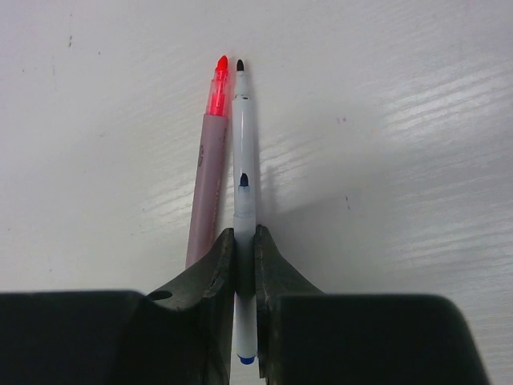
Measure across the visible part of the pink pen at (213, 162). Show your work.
Physical size ≈ 1.2 cm
Edges: (198, 160), (224, 164)
Size in pixels = √((224 − 198)² + (164 − 160)²) = 26 px
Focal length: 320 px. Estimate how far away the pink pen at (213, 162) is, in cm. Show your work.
Depth = focal length × physical size ÷ size in pixels = 320 × 1.2 ÷ 26 = 14.8 cm
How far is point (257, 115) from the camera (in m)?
0.142
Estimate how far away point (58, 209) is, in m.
0.181
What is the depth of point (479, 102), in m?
0.118
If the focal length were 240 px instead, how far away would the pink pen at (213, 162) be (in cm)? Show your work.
Depth = focal length × physical size ÷ size in pixels = 240 × 1.2 ÷ 26 = 11.1 cm
